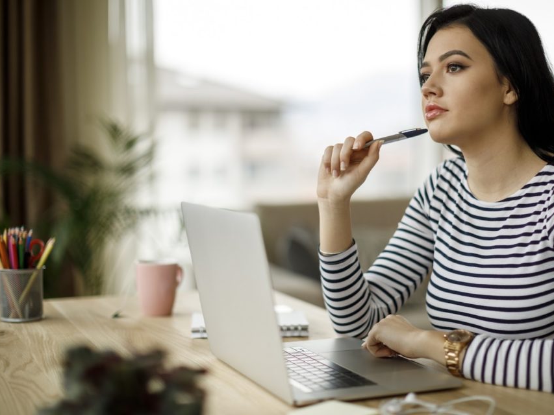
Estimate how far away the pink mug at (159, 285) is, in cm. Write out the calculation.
Edge pixels: (159, 263), (159, 317)
True span parallel to the image plane ~ 10.9 cm
Span in pixels = 317 - 263 = 54 px
Focal length ~ 680 px
Depth = focal length * true span / span in pixels = 680 * 10.9 / 54 = 137.3 cm
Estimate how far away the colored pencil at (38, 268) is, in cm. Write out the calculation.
Edge pixels: (54, 237), (20, 306)
True span parallel to the image plane ~ 14.7 cm
Span in pixels = sqrt((54 - 20)**2 + (306 - 237)**2) = 77 px
Depth = focal length * true span / span in pixels = 680 * 14.7 / 77 = 129.8 cm
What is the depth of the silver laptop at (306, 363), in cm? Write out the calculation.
Edge pixels: (181, 203), (413, 391)
True span parallel to the image plane ~ 38.4 cm
Span in pixels = sqrt((413 - 181)**2 + (391 - 203)**2) = 299 px
Depth = focal length * true span / span in pixels = 680 * 38.4 / 299 = 87.3 cm
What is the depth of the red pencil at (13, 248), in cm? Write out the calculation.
Edge pixels: (10, 232), (15, 269)
True span parallel to the image plane ~ 7.0 cm
Span in pixels = sqrt((15 - 10)**2 + (269 - 232)**2) = 37 px
Depth = focal length * true span / span in pixels = 680 * 7.0 / 37 = 128.6 cm
